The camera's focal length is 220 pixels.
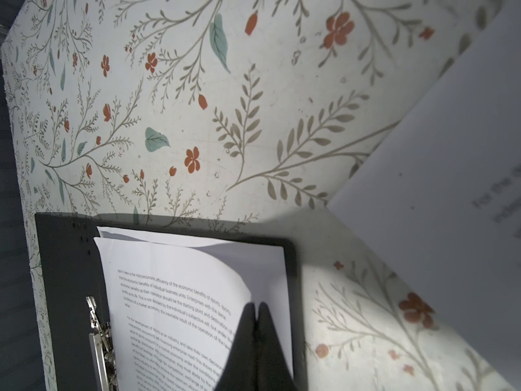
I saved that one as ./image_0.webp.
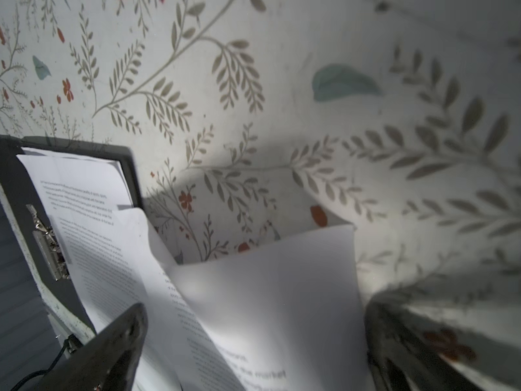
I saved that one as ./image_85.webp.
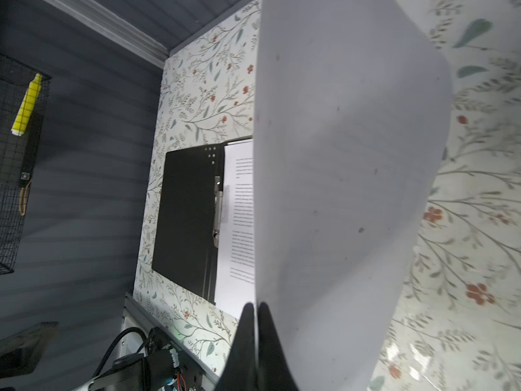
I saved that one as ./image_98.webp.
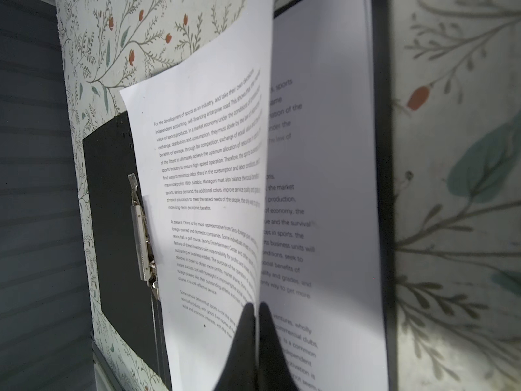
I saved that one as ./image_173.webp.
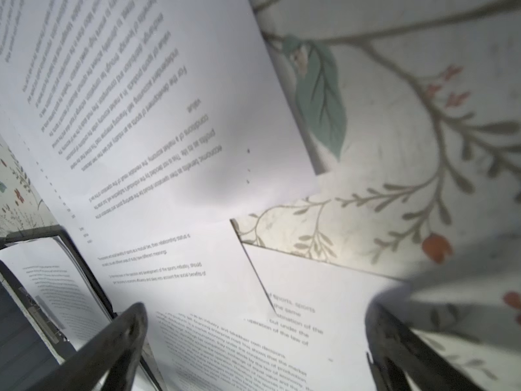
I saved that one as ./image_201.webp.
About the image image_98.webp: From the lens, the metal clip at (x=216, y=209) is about 442 mm away.
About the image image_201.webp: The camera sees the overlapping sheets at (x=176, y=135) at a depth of 106 mm.
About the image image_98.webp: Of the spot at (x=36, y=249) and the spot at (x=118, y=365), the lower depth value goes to the spot at (x=118, y=365).
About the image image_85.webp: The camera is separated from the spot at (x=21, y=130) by 267 mm.
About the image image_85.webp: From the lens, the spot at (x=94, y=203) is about 199 mm away.
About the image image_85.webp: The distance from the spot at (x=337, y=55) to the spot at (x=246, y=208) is 73 mm.
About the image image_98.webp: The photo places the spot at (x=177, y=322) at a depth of 510 mm.
